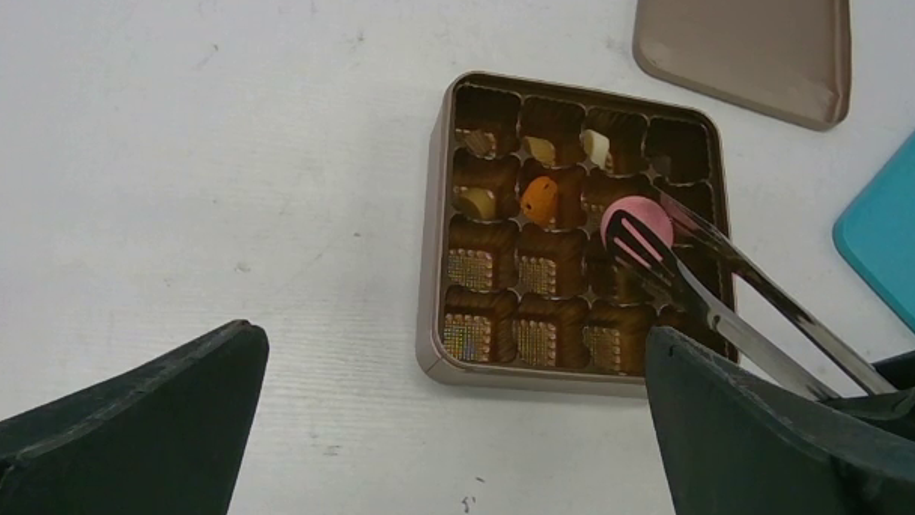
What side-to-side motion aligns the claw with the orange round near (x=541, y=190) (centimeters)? Measured left/right from the fingertips, the orange round near (x=541, y=190) sits 4.5 cm to the right.
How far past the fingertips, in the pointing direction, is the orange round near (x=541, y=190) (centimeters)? The axial distance from the jaws to the orange round near (x=541, y=190) is 21.5 cm.
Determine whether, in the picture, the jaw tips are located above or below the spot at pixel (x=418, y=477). In the picture, the jaw tips are above the spot at pixel (x=418, y=477).
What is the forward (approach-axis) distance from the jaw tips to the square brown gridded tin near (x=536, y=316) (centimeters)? The approach-axis offset between the TCP and the square brown gridded tin near (x=536, y=316) is 15.0 cm.
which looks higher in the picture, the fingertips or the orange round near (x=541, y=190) In the picture, the orange round near (x=541, y=190) appears higher than the fingertips.
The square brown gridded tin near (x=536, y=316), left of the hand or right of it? The lateral correction needed for the square brown gridded tin near (x=536, y=316) is to the right.
